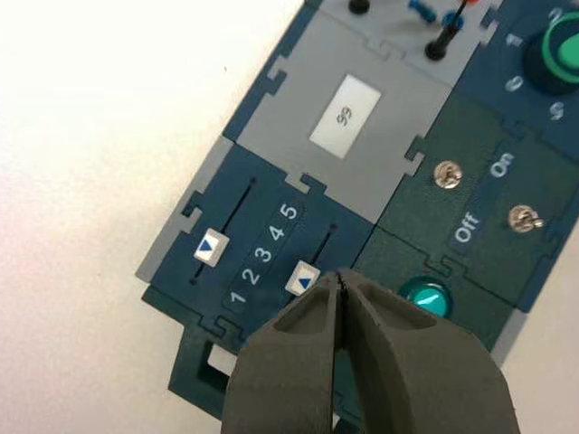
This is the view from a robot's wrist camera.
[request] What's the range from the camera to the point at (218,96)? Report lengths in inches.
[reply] 13.2 inches
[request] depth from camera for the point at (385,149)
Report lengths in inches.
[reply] 9.6 inches
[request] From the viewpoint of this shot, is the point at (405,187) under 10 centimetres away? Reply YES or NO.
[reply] NO
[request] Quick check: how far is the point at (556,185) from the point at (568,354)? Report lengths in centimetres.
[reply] 17.1 centimetres
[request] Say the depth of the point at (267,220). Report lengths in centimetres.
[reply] 24.1 centimetres
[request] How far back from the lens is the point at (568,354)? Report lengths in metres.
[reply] 0.315 metres
